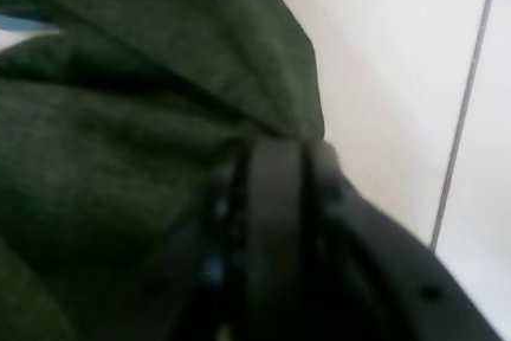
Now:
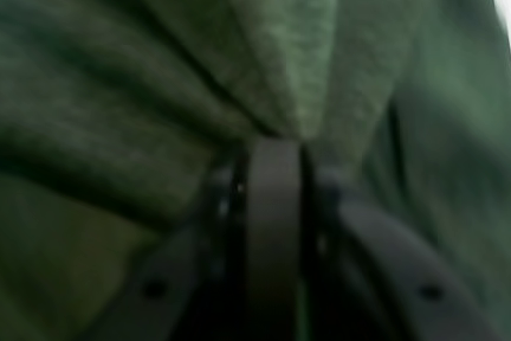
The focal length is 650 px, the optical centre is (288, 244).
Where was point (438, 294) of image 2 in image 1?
on the gripper
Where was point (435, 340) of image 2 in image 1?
on the gripper
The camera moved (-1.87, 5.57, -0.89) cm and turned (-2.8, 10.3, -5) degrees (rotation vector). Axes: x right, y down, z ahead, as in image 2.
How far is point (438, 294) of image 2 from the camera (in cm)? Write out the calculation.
In image 1: it moves with the camera, so can't triangulate
Estimated depth ≈ 8.3 cm
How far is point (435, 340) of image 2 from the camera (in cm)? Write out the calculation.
In image 1: it moves with the camera, so can't triangulate
Estimated depth ≈ 7.3 cm
